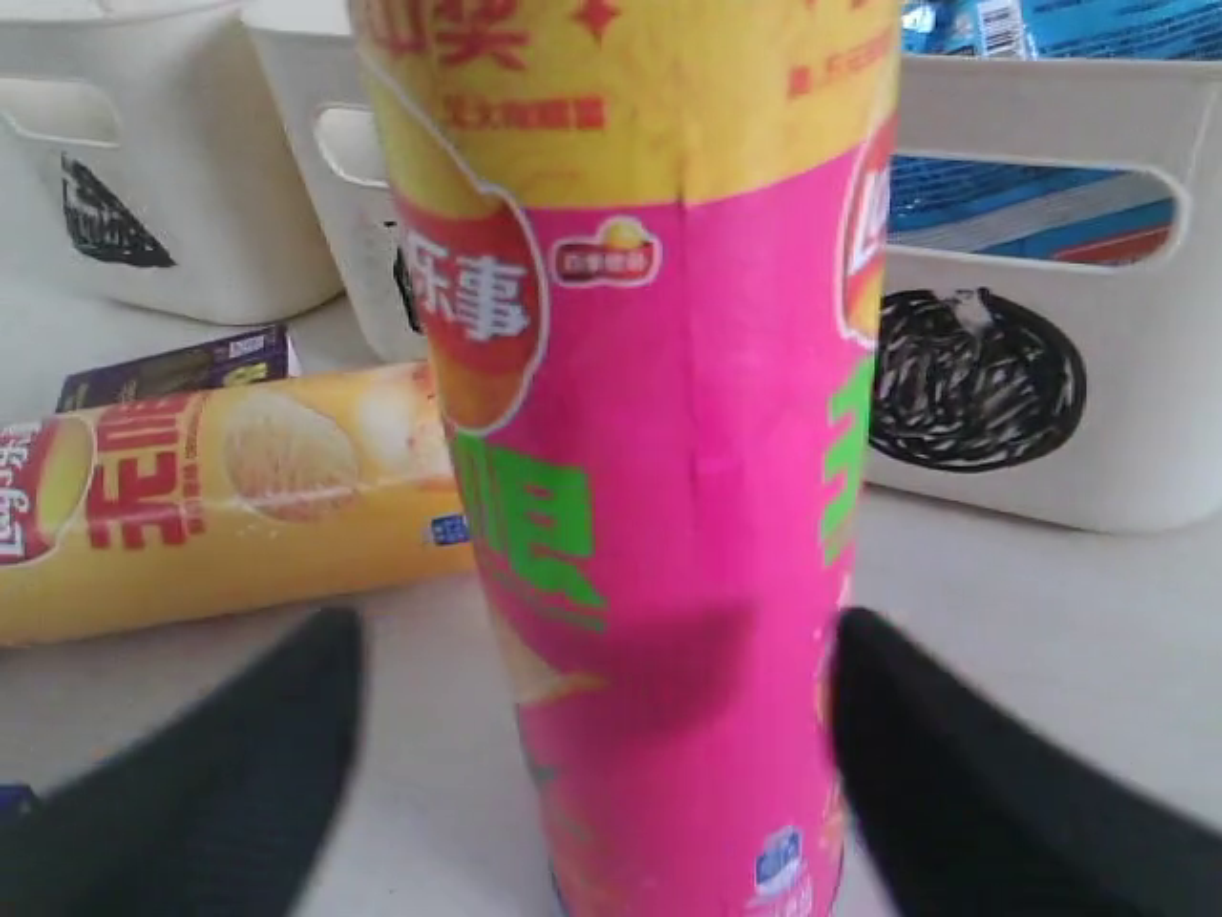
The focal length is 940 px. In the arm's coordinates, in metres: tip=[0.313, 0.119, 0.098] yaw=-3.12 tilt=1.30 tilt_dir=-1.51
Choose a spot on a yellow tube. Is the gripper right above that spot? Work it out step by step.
Yellow tube: pixel (212, 505)
Going straight down, the gripper lands: below the image
Gap right in the image ~ -0.115 m
Gap up in the image ~ 0.121 m
Image right, in the arm's axes = (cos(yaw), sin(yaw)) = (cos(-3.12), sin(-3.12)) = (-1.000, -0.022)
Image up, in the arm's axes = (-sin(yaw), cos(yaw)) = (0.022, -1.000)
Move = gap right * image right + gap up * image up = -0.115 * (-1.000, -0.022) + 0.121 * (0.022, -1.000) = (0.118, -0.118) m
Goal = tip + move = (0.313, 0.119) + (0.118, -0.118) = (0.431, 0.001) m
Length of the move = sqrt(0.118**2 + (-0.118)**2) = 0.167 m
Lined up (within 0.02 m)? 0.167 >= 0.02, so no
